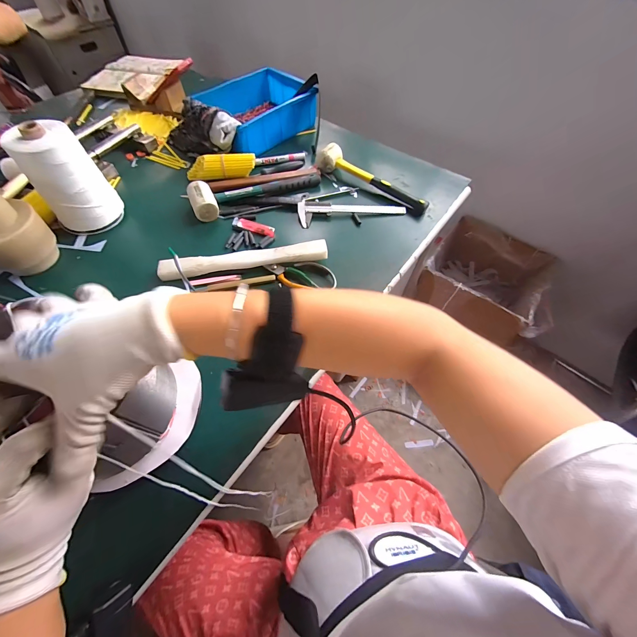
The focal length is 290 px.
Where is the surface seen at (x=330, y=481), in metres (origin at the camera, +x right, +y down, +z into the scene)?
(0.023, 0.315, 0.556)

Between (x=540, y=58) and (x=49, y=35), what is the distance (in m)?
2.63

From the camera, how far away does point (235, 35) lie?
1497 millimetres

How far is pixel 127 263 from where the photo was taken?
0.55 m

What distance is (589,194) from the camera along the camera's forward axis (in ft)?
3.33

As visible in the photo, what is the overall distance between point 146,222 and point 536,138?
134.7cm

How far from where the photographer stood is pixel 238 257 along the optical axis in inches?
20.36

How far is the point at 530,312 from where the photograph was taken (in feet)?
2.91

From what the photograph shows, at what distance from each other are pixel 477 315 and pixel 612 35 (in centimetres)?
76.9

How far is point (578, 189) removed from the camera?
105.0 centimetres

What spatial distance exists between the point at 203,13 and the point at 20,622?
2.20 metres

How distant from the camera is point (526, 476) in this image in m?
0.16

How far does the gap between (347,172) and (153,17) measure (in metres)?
1.97

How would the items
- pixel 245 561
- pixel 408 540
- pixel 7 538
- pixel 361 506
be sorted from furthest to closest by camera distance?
pixel 245 561
pixel 361 506
pixel 408 540
pixel 7 538

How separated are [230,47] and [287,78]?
112.6 centimetres

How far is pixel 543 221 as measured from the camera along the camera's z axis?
1.18 meters

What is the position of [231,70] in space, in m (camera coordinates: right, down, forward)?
(-0.492, -1.399, 1.626)

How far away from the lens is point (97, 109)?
0.87m

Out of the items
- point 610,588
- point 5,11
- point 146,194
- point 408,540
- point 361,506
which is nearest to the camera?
point 610,588

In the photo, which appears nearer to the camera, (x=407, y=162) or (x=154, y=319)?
(x=154, y=319)

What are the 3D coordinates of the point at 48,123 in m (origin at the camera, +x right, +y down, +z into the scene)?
(-0.447, -0.323, 0.478)

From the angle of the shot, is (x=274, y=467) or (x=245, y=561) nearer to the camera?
(x=245, y=561)
